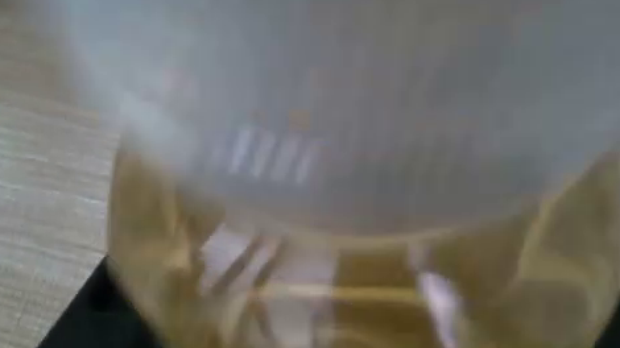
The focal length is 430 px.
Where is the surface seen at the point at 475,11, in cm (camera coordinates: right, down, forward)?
(8.0, -7.9, 21.9)

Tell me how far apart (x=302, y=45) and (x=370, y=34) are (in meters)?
0.03

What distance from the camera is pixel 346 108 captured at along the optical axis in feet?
0.70

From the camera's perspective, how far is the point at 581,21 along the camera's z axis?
0.22 meters

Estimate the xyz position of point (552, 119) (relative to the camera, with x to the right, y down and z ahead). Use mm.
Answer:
(115, -26, 213)

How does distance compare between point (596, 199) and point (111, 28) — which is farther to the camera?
point (111, 28)

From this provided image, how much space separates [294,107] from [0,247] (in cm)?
15.6

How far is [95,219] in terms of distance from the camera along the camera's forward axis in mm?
199

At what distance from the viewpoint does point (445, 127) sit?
209 millimetres

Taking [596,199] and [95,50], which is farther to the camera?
[95,50]

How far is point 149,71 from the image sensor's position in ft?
0.73

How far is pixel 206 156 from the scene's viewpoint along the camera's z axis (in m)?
0.20

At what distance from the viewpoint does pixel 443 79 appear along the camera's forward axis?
21.5 cm

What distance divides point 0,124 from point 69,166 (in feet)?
0.18

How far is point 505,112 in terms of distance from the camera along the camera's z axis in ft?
0.70

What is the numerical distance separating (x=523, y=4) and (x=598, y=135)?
0.239ft
